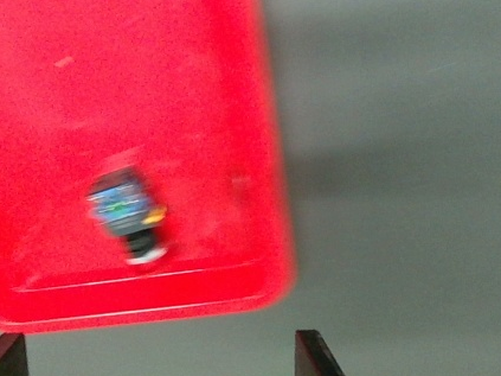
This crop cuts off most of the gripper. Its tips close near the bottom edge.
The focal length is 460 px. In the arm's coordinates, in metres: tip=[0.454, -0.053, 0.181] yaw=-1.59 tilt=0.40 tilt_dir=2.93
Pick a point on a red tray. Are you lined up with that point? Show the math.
Red tray: pixel (18, 49)
Where the gripper would land: (197, 154)
Error right in the image ≈ -0.116 m
Error up in the image ≈ 0.075 m
Image right, in the arm's axes = (cos(yaw), sin(yaw)) = (cos(-1.59), sin(-1.59)) = (-0.019, -1.000)
Image up, in the arm's axes = (-sin(yaw), cos(yaw)) = (1.000, -0.019)
Move = error right × image right + error up × image up = -0.116 × (-0.019, -1.000) + 0.075 × (1.000, -0.019) = (0.077, 0.115) m
Target = tip + move = (0.454, -0.053) + (0.077, 0.115) = (0.531, 0.062) m
Length of the move = √(0.077² + 0.115²) = 0.138 m
Lined up (within 0.02 m)? 0.138 ≥ 0.02, so no
